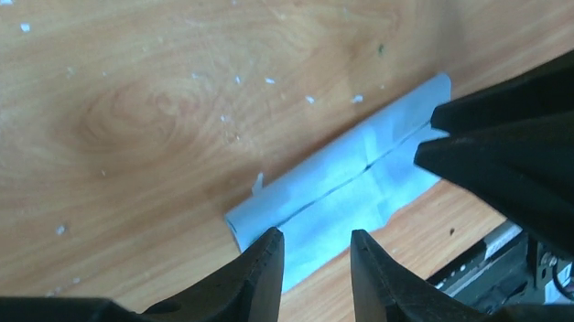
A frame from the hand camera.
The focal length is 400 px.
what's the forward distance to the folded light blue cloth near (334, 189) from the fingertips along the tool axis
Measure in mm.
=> 41 mm
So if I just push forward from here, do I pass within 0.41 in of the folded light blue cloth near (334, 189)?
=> no
